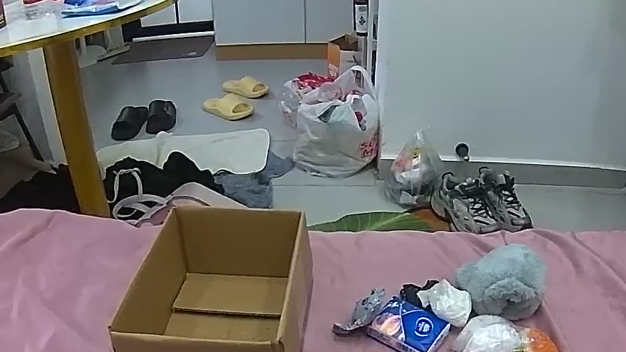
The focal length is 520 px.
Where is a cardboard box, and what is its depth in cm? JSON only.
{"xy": [214, 307], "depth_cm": 55.5}
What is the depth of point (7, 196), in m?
1.302
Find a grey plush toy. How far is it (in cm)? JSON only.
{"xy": [504, 282], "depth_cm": 50.8}
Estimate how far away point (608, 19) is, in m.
1.287
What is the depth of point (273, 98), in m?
2.108
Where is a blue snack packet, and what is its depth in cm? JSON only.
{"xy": [403, 326], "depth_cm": 52.0}
